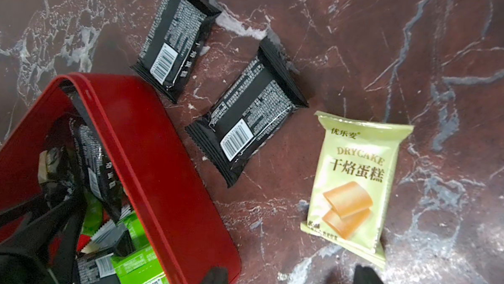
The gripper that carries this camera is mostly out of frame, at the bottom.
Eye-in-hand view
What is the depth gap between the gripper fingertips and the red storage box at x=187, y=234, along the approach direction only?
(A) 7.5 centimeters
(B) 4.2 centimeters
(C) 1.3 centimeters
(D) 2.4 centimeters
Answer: (A)
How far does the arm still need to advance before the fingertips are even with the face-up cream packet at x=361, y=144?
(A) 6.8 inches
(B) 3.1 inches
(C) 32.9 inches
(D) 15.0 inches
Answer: (B)
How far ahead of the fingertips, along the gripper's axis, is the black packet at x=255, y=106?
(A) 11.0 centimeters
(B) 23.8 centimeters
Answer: (A)
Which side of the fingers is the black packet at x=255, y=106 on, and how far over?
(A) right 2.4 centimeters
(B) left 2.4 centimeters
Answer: (B)
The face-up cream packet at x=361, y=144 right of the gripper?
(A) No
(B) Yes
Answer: (B)
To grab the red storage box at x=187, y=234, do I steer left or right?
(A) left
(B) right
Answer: (A)
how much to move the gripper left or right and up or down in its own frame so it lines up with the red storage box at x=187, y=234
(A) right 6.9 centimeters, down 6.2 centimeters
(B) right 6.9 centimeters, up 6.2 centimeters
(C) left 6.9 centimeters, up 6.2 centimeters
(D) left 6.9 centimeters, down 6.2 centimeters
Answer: (D)
